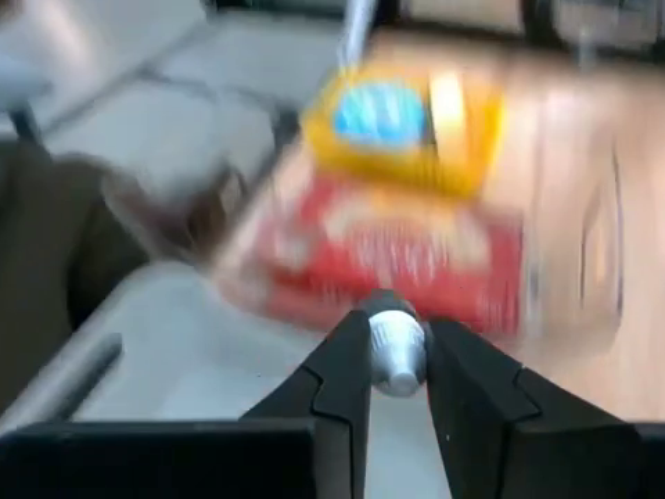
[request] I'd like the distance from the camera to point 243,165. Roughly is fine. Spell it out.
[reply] Thirty-eight centimetres.
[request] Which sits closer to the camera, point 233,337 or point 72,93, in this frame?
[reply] Point 233,337.
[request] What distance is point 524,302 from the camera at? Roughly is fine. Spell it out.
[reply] Twenty-six centimetres.
